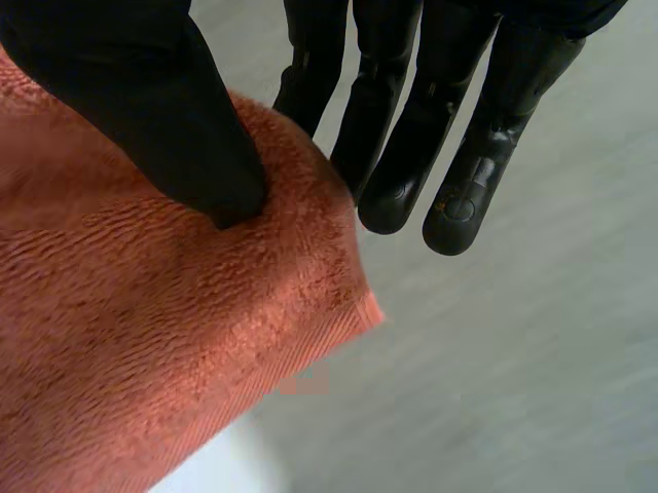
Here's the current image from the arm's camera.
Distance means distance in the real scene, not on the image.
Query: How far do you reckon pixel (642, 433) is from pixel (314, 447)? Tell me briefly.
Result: About 17.7 in.
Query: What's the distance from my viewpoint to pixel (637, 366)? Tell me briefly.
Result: Close to 20.8 in.
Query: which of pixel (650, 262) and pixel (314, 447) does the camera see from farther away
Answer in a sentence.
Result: The farther one is pixel (314, 447).
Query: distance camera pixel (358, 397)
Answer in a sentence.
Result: The camera is 23.1 in from pixel (358, 397).
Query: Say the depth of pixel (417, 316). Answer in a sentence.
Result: Pixel (417, 316) sits about 22.1 in away.
